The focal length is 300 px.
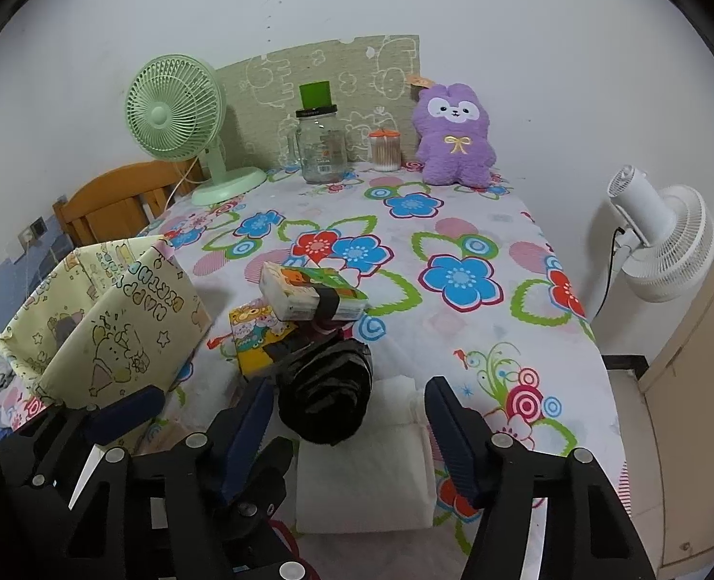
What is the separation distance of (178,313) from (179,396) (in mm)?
67

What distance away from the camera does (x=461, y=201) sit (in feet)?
1.33

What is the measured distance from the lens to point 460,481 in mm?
69

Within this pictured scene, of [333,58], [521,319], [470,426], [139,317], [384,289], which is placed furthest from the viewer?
[333,58]

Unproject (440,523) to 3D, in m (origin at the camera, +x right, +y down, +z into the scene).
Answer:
(0.046, 0.123, 0.116)

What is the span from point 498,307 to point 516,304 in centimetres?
1.9

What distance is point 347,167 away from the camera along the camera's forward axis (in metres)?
0.53

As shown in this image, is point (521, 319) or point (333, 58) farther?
point (333, 58)

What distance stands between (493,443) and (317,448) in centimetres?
10.6

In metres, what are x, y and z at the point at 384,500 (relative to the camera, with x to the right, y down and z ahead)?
(0.014, 0.103, 0.118)

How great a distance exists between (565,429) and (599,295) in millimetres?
579

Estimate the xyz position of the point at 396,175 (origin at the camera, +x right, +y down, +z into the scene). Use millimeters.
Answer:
(72, -208, 506)

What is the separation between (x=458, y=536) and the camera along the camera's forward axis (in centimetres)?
10.9

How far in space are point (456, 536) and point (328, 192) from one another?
18.67 inches

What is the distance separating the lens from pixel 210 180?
59.4cm

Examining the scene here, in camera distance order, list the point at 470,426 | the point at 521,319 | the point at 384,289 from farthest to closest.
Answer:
the point at 384,289
the point at 521,319
the point at 470,426

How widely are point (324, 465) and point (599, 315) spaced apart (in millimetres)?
1009

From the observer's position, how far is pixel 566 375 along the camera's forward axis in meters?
0.17

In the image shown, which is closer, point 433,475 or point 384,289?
point 433,475

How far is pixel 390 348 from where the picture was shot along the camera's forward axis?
0.706ft

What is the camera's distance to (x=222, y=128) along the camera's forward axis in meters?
0.59

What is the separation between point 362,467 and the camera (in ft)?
0.43
